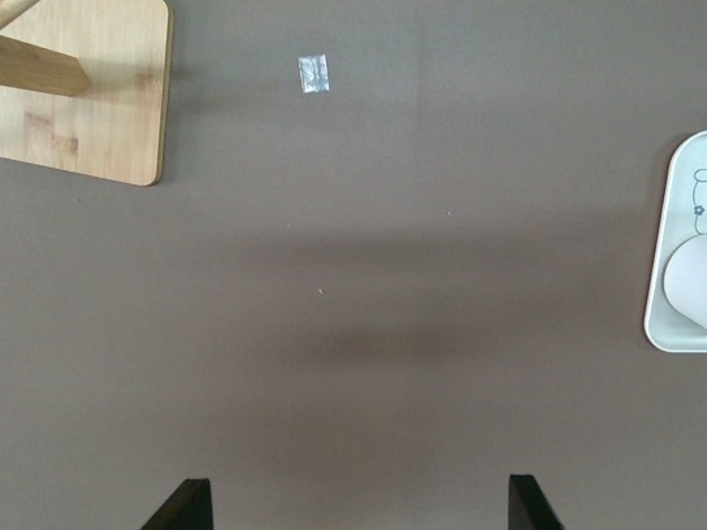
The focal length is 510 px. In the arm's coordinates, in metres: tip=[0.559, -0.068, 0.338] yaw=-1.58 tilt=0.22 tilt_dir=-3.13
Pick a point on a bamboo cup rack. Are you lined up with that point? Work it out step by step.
Bamboo cup rack: pixel (92, 111)
Spot straight below the gripper: (381, 255)
Gap right in the image ≈ -0.252 m
Gap up in the image ≈ 0.140 m
Image right, in the arm's axes = (cos(yaw), sin(yaw)) = (cos(-1.58), sin(-1.58)) = (-0.009, -1.000)
Image up, in the arm's axes = (-sin(yaw), cos(yaw)) = (1.000, -0.009)
Move = gap right × image right + gap up × image up = -0.252 × (-0.009, -1.000) + 0.140 × (1.000, -0.009) = (0.142, 0.251) m
Target = tip + move = (0.559, -0.068) + (0.142, 0.251) = (0.701, 0.183) m
Length of the move = √(0.142² + 0.251²) = 0.288 m
Lined up (within 0.02 m)? 0.288 ≥ 0.02, so no
